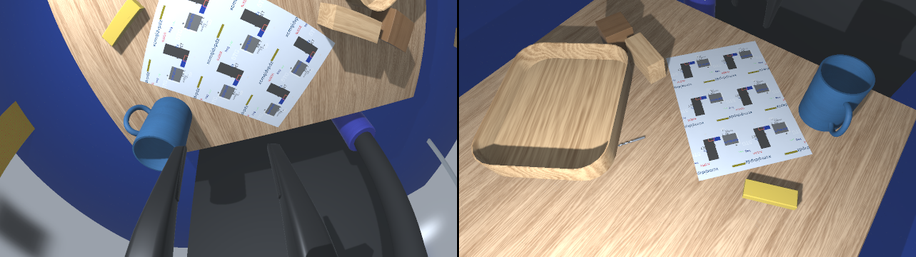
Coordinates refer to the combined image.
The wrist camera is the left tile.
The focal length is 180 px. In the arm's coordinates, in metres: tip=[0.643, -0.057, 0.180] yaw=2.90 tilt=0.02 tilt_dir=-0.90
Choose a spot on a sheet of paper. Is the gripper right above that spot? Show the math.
Sheet of paper: at (234, 55)
Where the gripper would land: (226, 51)
Gap right in the image ≈ 0.012 m
Gap up in the image ≈ -0.007 m
Image right, in the arm's axes = (cos(yaw), sin(yaw)) = (cos(2.90), sin(2.90)) = (-0.971, 0.239)
Image up, in the arm's axes = (-sin(yaw), cos(yaw)) = (-0.239, -0.971)
Move = gap right · image right + gap up · image up = 0.012 · (-0.971, 0.239) + (-0.007) · (-0.239, -0.971) = (-0.010, 0.010) m
Target = tip + move = (0.643, -0.057) + (-0.010, 0.010) = (0.633, -0.047) m
Distance to move = √((-0.010)² + 0.010²) = 0.014 m
Lined up (within 0.02 m)? 0.014 < 0.02, so yes
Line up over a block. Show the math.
Block: at (122, 21)
Where the gripper would land: (226, 51)
Gap right in the image ≈ -0.164 m
Gap up in the image ≈ 0.074 m
Image right, in the arm's axes = (cos(yaw), sin(yaw)) = (cos(2.90), sin(2.90)) = (-0.971, 0.239)
Image up, in the arm's axes = (-sin(yaw), cos(yaw)) = (-0.239, -0.971)
Move = gap right · image right + gap up · image up = -0.164 · (-0.971, 0.239) + 0.074 · (-0.239, -0.971) = (0.142, -0.111) m
Target = tip + move = (0.643, -0.057) + (0.142, -0.111) = (0.785, -0.168) m
Distance to move = √(0.142² + (-0.111)²) = 0.180 m
Already lined up (within 0.02 m)? 0.180 ≥ 0.02, so no
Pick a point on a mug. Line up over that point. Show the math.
Mug: at (162, 126)
Where the gripper would land: (226, 51)
Gap right in the image ≈ -0.102 m
Gap up in the image ≈ -0.085 m
Image right, in the arm's axes = (cos(yaw), sin(yaw)) = (cos(2.90), sin(2.90)) = (-0.971, 0.239)
Image up, in the arm's axes = (-sin(yaw), cos(yaw)) = (-0.239, -0.971)
Move = gap right · image right + gap up · image up = -0.102 · (-0.971, 0.239) + (-0.085) · (-0.239, -0.971) = (0.119, 0.058) m
Target = tip + move = (0.643, -0.057) + (0.119, 0.058) = (0.762, 0.001) m
Distance to move = √(0.119² + 0.058²) = 0.132 m
Already lined up (within 0.02 m)? 0.132 ≥ 0.02, so no
